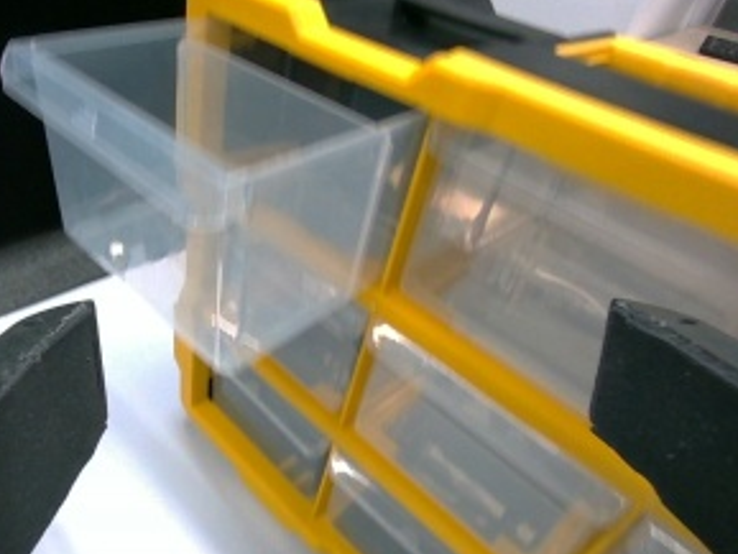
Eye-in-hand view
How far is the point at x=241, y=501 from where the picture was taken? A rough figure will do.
376 mm.
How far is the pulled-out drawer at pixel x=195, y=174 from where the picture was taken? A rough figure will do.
141 mm.
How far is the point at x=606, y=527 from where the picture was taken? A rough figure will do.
212 mm.
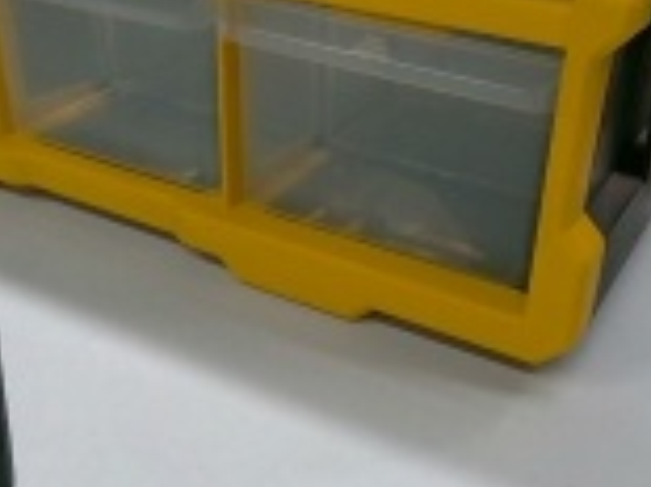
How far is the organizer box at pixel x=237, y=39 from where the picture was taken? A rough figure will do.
296 mm.
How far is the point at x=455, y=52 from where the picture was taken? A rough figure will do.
260 mm.
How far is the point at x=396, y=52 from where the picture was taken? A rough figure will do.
268 mm.
